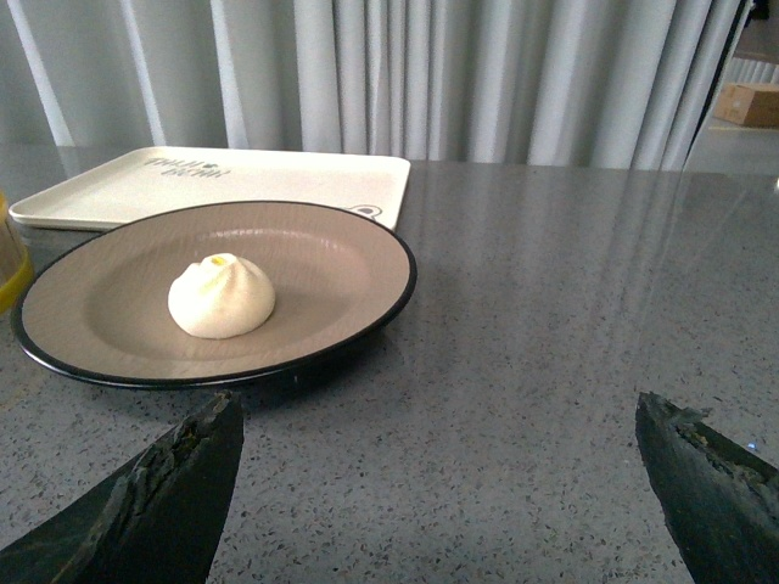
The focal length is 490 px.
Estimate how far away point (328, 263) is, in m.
0.342
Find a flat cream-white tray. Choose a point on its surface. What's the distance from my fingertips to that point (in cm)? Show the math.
Where the fingertips would meet: at (427, 406), depth ≈ 10.0 cm
Flat cream-white tray: at (245, 181), depth ≈ 59.6 cm
Forward = object depth - fingertip depth = 59.6 - 10.0 = 49.6 cm
Right of the fingertips ≈ -18.6 cm
Down from the fingertips ≈ -16.6 cm
Total distance = sqrt(forward^2 + right^2 + down^2) = sqrt(49.6^2 + (-18.6)^2 + (-16.6)^2) = 55.5 cm
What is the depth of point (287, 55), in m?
0.671
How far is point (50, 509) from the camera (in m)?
0.204
